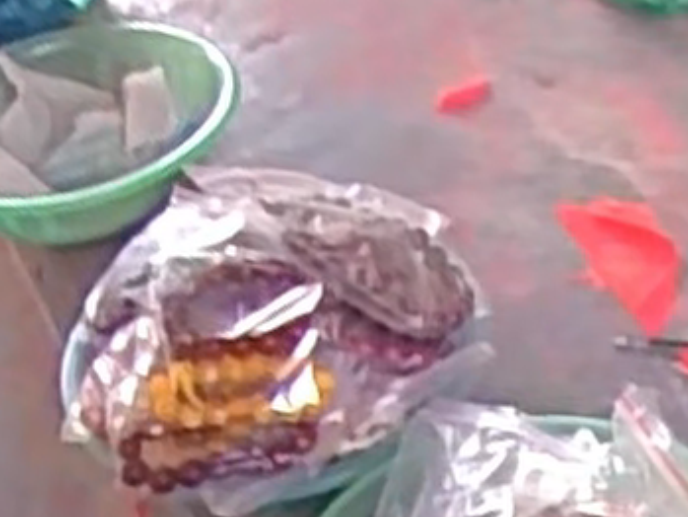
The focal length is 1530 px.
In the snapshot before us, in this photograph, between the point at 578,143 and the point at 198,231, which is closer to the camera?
the point at 198,231

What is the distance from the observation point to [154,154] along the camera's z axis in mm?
1133

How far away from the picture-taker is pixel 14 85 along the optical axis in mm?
1245

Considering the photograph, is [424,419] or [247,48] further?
[247,48]

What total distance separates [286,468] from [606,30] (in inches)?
25.90

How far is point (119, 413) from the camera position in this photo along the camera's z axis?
831 millimetres

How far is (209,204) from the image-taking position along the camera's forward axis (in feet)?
2.975

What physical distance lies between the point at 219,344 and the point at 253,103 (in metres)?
0.470

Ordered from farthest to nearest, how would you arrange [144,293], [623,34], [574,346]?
[623,34], [574,346], [144,293]

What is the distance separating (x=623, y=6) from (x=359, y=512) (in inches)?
26.23

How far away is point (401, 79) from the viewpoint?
1.252m

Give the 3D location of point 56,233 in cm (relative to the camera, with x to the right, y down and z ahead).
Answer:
(-20.2, -1.7, 109.3)

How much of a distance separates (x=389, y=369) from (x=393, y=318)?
0.036 meters

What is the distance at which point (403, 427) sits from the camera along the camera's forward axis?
82.5 centimetres

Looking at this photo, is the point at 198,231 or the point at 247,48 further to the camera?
the point at 247,48

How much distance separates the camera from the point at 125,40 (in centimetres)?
127.9

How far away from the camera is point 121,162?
45.12 inches

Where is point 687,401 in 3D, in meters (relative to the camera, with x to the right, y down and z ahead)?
(0.203, 0.085, 0.891)

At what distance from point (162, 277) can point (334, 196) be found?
121mm

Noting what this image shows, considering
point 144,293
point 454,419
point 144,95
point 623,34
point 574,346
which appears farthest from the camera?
point 623,34

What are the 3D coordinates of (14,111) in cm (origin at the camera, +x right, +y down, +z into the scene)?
(-26.3, -11.8, 124.9)

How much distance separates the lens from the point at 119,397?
2.741 feet

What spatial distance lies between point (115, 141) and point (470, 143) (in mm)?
268
